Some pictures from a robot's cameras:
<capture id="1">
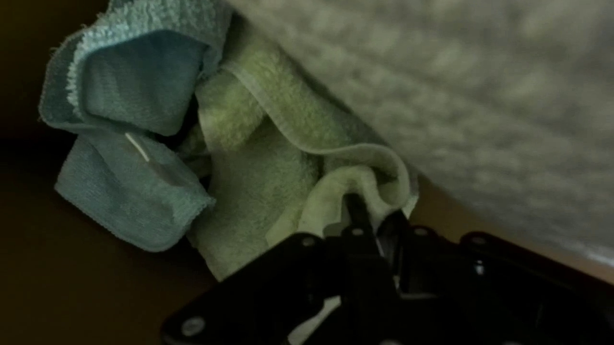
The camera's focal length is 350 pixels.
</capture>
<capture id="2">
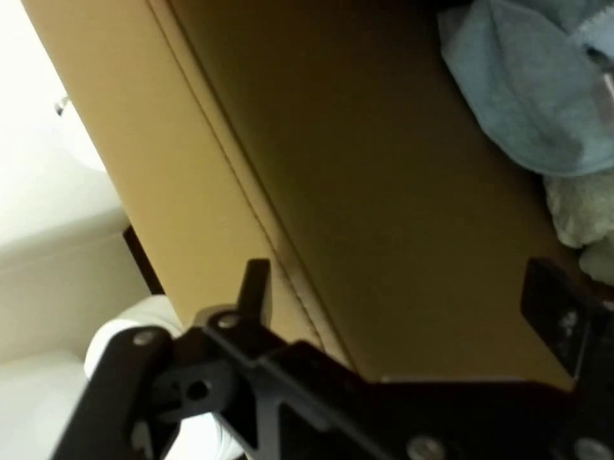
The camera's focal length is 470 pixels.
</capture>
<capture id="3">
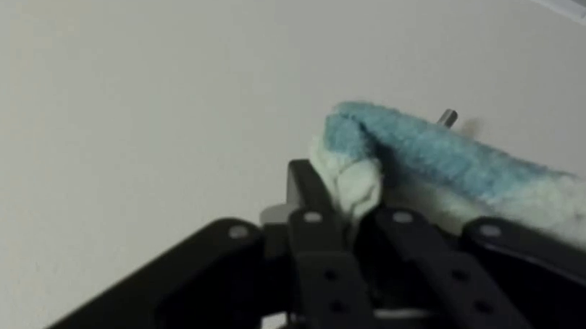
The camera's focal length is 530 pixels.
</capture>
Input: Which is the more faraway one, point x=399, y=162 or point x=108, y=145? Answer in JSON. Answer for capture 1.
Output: {"value": "point x=108, y=145"}
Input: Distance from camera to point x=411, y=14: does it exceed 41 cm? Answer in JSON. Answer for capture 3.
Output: {"value": true}
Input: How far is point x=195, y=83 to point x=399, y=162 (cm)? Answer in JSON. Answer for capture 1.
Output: {"value_cm": 11.4}
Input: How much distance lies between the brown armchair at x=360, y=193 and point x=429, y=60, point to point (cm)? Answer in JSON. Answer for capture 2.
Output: {"value_cm": 13.4}
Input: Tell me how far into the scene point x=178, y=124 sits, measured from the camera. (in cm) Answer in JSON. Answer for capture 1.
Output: {"value_cm": 19.1}
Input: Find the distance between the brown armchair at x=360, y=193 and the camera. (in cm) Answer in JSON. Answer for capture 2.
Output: {"value_cm": 18.9}
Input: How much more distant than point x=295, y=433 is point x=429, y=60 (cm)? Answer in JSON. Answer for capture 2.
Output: {"value_cm": 17.9}
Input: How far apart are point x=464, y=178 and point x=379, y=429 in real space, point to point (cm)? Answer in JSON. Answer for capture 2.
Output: {"value_cm": 20.4}
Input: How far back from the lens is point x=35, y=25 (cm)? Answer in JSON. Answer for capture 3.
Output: {"value_cm": 80.8}
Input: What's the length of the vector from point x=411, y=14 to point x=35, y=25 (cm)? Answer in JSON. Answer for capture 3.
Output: {"value_cm": 62.3}
